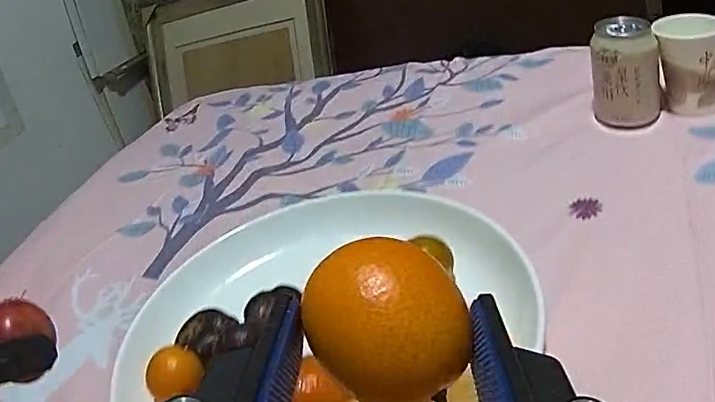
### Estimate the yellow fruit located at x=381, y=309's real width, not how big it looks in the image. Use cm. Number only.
3.3

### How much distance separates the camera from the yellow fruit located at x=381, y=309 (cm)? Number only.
10.7

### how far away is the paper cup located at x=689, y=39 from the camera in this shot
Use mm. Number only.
411

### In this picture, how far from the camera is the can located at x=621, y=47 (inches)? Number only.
17.0

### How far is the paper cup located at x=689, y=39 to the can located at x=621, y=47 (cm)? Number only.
6.5

